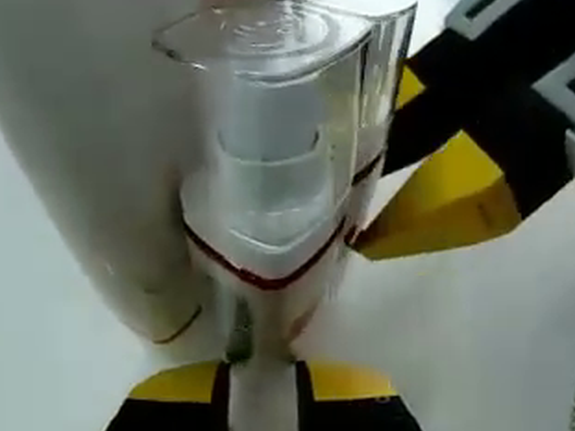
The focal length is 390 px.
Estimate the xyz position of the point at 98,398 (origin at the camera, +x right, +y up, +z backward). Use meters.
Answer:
(-0.068, -0.070, -0.123)

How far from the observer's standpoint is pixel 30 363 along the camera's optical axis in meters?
0.126

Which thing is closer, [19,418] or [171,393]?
[171,393]

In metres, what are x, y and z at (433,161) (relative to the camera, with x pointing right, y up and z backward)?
(0.039, 0.014, -0.099)

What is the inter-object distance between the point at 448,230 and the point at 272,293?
0.162 ft

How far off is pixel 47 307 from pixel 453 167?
16.3 cm

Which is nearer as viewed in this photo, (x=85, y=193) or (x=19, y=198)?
(x=85, y=193)

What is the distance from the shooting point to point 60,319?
0.463 ft

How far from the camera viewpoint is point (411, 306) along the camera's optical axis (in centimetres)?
16.0

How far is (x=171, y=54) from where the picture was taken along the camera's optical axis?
6.0cm

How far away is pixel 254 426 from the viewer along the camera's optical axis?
12.4 centimetres

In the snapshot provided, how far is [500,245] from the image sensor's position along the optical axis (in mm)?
184

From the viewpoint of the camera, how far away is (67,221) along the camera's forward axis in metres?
0.067

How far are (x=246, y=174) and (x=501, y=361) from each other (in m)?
0.145

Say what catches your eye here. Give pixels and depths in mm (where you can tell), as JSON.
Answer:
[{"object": "small clear-capped bottle", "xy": [276, 165]}, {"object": "tall white Revitalift tube", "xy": [73, 17], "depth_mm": 42}]

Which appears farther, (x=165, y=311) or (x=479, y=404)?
(x=479, y=404)

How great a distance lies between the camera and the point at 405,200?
0.102 m
